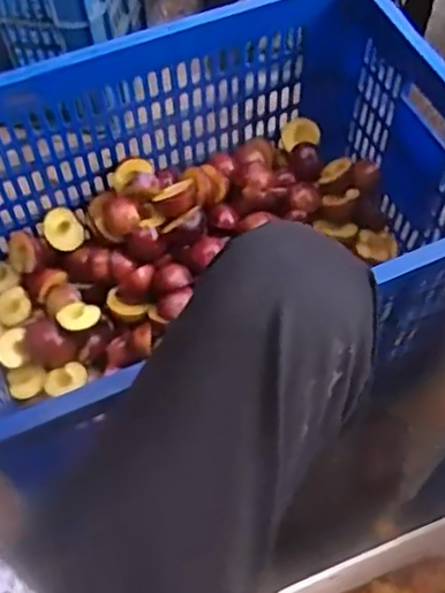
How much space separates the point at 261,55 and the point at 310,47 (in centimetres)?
6.7

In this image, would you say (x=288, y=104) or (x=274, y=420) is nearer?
(x=274, y=420)

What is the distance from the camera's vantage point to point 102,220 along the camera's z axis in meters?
0.830

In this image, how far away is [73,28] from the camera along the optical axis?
0.937m

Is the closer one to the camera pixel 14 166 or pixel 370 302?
pixel 370 302

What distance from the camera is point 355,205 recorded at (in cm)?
85.4

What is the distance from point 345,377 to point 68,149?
52.2 centimetres

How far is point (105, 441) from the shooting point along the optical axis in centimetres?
38.3

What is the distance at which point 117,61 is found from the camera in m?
0.728

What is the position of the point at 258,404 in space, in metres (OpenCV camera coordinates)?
(0.019, 0.058, 0.368)

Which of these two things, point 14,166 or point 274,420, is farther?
point 14,166

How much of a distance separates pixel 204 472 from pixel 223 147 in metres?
0.615

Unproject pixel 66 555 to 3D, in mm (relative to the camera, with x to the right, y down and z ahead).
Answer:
(-83, 138, 364)

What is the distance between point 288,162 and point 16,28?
400mm

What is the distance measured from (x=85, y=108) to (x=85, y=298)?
22.1 cm

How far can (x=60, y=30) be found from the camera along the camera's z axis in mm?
939

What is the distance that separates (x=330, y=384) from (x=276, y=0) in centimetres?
50.8

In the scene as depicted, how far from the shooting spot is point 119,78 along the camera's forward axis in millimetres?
748

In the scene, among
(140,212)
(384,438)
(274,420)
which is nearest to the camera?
(274,420)

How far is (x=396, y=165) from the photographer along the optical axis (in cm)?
86.7

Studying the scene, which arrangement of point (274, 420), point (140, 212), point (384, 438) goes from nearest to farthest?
point (274, 420) < point (384, 438) < point (140, 212)

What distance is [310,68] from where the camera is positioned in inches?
33.52

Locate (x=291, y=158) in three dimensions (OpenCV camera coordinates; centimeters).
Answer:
(8.8, -17.5, 89.8)
